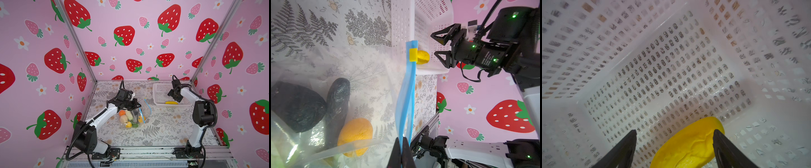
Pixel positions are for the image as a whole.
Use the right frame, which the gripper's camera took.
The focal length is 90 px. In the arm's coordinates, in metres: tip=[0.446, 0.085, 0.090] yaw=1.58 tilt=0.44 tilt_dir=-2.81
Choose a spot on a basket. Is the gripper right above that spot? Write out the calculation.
Basket: at (585, 43)
Spot straight below the gripper: (680, 109)
Error right in the image ≈ -0.112 m
Error up in the image ≈ 0.093 m
Image right, in the arm's axes = (cos(yaw), sin(yaw)) = (cos(1.58), sin(1.58)) = (-0.009, 1.000)
Image up, in the arm's axes = (-sin(yaw), cos(yaw)) = (-1.000, -0.009)
Move = error right · image right + error up · image up = -0.112 · (-0.009, 1.000) + 0.093 · (-1.000, -0.009) = (-0.092, -0.113) m
Goal = tip + move = (0.446, 0.085) + (-0.092, -0.113) = (0.354, -0.028) m
Length of the move = √((-0.092)² + (-0.113)²) = 0.146 m
Lined up (within 0.02 m)? 0.146 ≥ 0.02, so no
